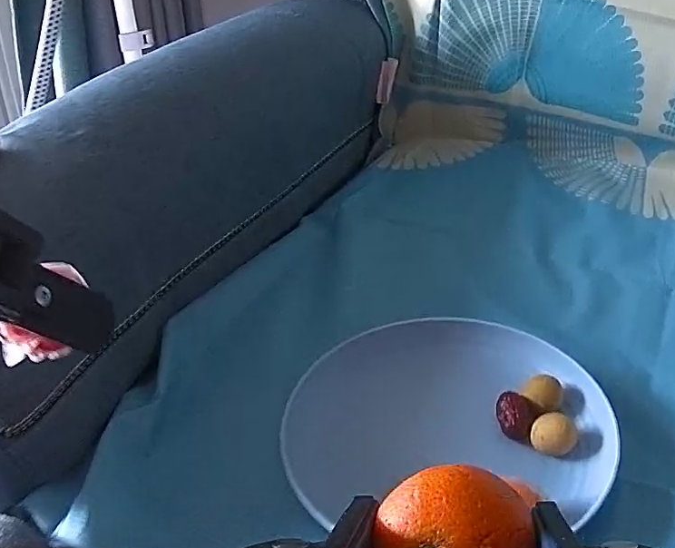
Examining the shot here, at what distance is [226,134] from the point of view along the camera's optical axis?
0.558 metres

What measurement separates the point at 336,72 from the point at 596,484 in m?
0.498

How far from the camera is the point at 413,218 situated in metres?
0.623

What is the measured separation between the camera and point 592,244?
56.4 cm

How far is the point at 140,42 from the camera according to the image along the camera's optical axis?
90.5 cm

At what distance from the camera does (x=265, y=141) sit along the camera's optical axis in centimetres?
59.5

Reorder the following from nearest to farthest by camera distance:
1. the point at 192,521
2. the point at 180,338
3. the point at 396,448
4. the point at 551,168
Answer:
1. the point at 192,521
2. the point at 396,448
3. the point at 180,338
4. the point at 551,168

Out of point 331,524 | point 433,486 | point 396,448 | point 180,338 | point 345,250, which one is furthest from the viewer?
point 345,250

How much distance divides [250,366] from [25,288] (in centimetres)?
32.9

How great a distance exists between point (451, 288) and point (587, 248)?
135 mm

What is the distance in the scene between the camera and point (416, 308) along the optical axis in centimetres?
51.2

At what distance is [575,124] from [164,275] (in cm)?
47.0

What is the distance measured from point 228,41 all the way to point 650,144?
1.478ft

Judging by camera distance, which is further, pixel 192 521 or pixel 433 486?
pixel 192 521

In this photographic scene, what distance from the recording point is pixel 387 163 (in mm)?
729

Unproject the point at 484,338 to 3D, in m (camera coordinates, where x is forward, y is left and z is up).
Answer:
(0.448, -0.099, -0.043)

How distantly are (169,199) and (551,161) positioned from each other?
410mm

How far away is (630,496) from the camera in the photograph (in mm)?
346

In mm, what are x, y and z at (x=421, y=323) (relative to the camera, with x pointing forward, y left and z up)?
(457, -57, -33)

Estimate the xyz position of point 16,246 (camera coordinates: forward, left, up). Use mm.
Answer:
(136, 70, 8)

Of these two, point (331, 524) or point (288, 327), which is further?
point (288, 327)

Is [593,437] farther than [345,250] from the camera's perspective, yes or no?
No

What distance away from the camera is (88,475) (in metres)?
0.367
